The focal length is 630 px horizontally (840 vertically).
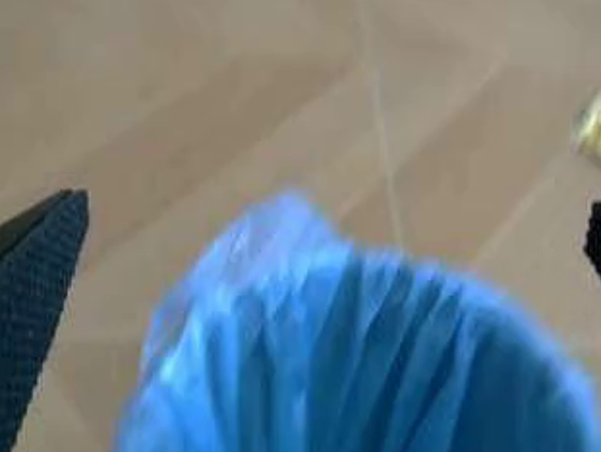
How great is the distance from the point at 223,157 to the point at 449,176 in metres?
0.28

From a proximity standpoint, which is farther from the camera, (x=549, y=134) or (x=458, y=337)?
(x=549, y=134)

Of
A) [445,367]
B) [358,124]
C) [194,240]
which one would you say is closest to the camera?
[445,367]

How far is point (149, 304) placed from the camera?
25.13 inches

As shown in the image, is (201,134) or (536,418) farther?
(201,134)

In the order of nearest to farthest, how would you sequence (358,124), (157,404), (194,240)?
(157,404)
(194,240)
(358,124)

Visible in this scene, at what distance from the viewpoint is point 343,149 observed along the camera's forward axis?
0.80 metres

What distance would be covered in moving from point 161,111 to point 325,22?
0.969 ft

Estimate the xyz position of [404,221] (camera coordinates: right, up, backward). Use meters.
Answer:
(0.121, 0.005, -0.734)

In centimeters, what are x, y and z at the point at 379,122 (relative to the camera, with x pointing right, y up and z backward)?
(10.5, 10.4, -83.6)

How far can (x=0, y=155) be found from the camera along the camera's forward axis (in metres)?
0.75

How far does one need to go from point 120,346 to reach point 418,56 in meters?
0.55

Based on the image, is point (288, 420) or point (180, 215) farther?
point (180, 215)

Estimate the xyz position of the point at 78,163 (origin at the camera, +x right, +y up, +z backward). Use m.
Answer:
(-0.269, 0.057, -0.748)

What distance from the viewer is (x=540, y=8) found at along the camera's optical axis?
3.392 ft

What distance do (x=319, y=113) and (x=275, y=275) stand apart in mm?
503

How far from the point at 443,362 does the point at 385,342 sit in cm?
3.5

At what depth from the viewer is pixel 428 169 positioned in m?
0.79

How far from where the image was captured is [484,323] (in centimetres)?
34.6

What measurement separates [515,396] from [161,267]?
1.374 ft

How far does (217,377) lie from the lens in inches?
13.94

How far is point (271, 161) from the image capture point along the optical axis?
2.549 ft

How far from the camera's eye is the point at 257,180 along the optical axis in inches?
29.67
